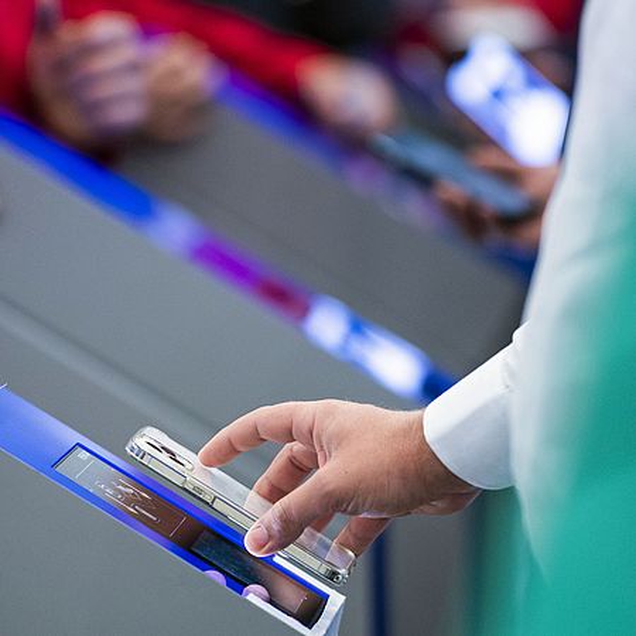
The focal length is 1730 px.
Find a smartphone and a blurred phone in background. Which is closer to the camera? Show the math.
Smartphone: pixel (233, 501), depth ~ 91.3 cm
Blurred phone in background: pixel (510, 101), depth ~ 174.4 cm
Comparison: 91.3 < 174.4
Answer: smartphone
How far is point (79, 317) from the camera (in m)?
1.058
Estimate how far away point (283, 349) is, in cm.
113.0
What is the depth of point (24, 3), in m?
1.478
